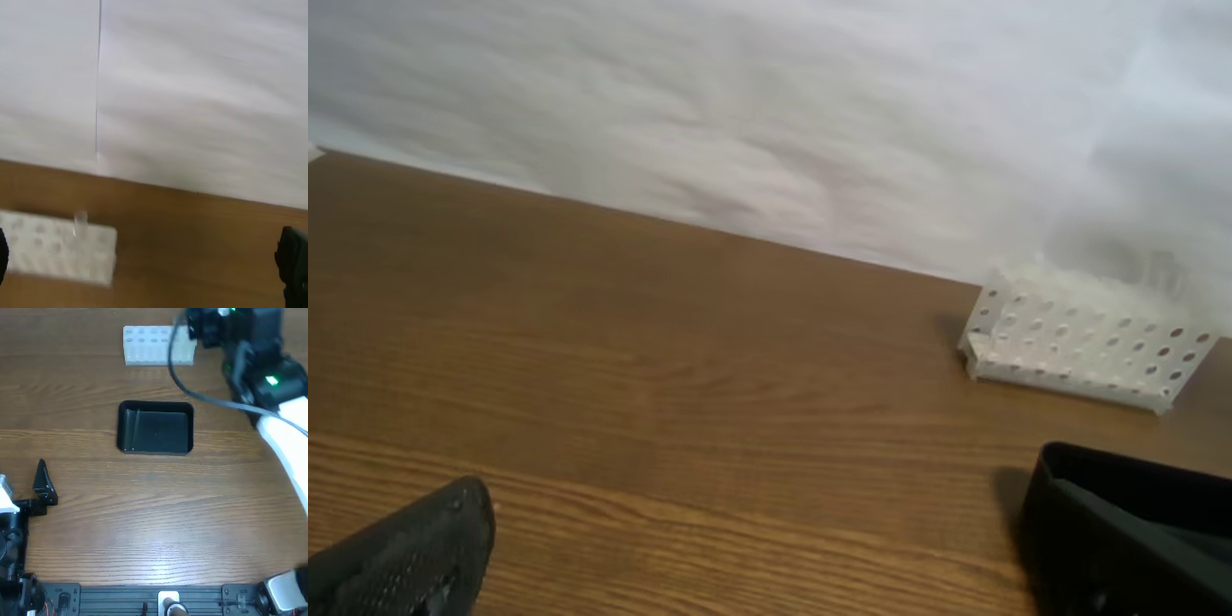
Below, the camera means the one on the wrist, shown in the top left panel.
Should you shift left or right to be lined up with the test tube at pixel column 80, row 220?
left

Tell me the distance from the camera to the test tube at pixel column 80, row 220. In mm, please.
around 388 millimeters

